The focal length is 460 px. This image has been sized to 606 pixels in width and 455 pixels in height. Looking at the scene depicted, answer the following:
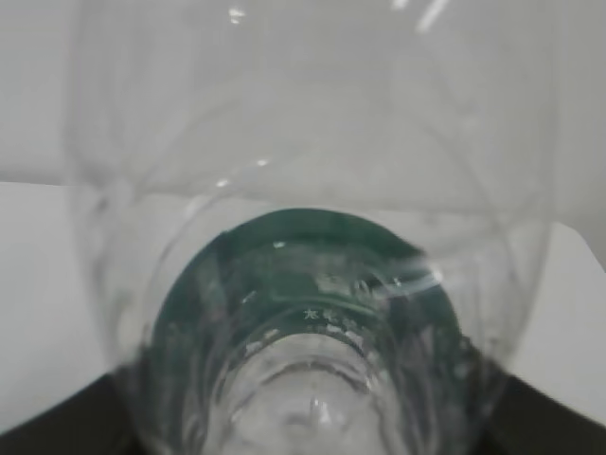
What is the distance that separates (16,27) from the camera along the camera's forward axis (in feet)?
1.564

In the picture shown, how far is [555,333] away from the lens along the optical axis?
383 mm

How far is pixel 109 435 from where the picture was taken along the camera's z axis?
62 millimetres

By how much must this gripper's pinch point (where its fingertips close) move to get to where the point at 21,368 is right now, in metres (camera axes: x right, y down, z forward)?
(-0.207, 0.090, 0.222)

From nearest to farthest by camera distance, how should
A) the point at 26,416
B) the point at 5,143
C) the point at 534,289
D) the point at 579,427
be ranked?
the point at 579,427
the point at 26,416
the point at 534,289
the point at 5,143

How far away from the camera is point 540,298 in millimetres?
421

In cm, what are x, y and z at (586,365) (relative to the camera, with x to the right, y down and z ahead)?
(21.3, 11.8, 35.4)

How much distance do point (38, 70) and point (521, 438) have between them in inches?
22.55

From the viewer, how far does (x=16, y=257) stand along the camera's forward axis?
17.98 inches

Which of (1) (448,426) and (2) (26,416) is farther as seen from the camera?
(2) (26,416)

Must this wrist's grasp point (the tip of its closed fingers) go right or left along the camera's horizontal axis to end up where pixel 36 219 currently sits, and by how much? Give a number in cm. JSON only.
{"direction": "left", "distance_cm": 29.5}

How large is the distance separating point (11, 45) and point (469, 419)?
573mm

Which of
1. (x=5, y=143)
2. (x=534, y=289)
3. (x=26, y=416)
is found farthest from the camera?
(x=5, y=143)

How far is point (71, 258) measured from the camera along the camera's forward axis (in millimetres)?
458

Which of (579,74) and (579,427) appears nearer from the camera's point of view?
(579,427)

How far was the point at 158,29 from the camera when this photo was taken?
37.3 centimetres

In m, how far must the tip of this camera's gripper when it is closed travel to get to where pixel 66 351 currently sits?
0.309

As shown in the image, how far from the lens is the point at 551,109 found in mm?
458

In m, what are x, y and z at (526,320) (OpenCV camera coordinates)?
(0.188, 0.094, 0.397)

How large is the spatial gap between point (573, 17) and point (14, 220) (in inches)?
23.22

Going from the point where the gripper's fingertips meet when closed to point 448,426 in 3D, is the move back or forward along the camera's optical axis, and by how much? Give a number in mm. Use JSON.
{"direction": "back", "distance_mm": 41}

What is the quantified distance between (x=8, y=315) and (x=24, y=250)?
9.6 cm

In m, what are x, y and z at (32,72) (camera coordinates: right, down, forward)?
(-0.294, -0.148, 0.506)

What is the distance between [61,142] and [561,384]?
561 mm

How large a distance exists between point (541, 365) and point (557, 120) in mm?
245

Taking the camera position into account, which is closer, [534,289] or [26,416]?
[26,416]

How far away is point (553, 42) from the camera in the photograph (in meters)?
0.423
